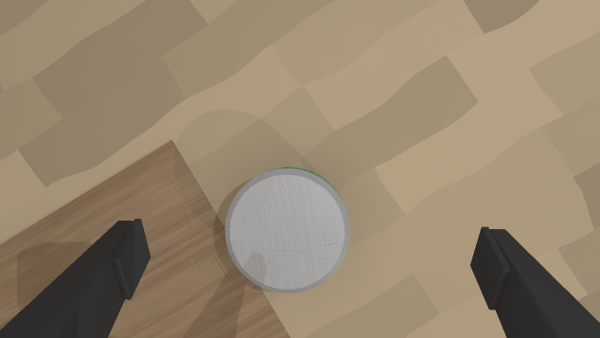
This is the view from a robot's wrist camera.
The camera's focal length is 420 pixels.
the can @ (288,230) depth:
11.1in
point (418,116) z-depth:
12.2in
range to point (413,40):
12.1in
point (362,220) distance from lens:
12.4in
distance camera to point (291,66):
12.3in
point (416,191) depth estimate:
12.3in
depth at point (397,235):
12.3in
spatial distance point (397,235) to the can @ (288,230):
3.4in
